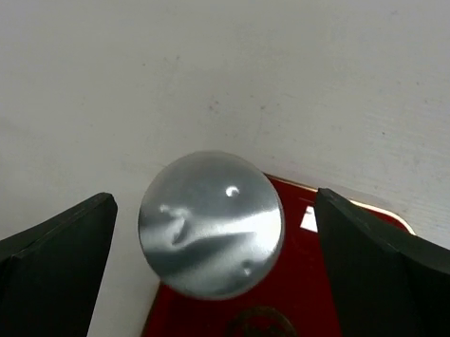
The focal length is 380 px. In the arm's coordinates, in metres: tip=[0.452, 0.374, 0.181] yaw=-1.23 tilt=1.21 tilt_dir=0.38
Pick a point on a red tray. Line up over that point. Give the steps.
Red tray: at (278, 328)
Spot straight below the gripper: (214, 199)
Offset right in the picture ≈ 0.023 m
Offset up in the picture ≈ -0.063 m
Picture right, in the arm's axes = (cos(yaw), sin(yaw)) = (cos(-1.23), sin(-1.23)) = (0.334, -0.942)
Picture up, in the arm's axes = (-sin(yaw), cos(yaw)) = (0.942, 0.334)
Move = offset right * picture right + offset up * picture up = 0.023 * (0.334, -0.942) + (-0.063) * (0.942, 0.334) = (-0.052, -0.043) m
New position = tip + move = (0.452, 0.374) + (-0.052, -0.043) = (0.400, 0.331) m
Distance to move = sqrt((-0.052)^2 + (-0.043)^2) = 0.067 m
Lined up before moving (within 0.02 m)? 0.067 >= 0.02, so no
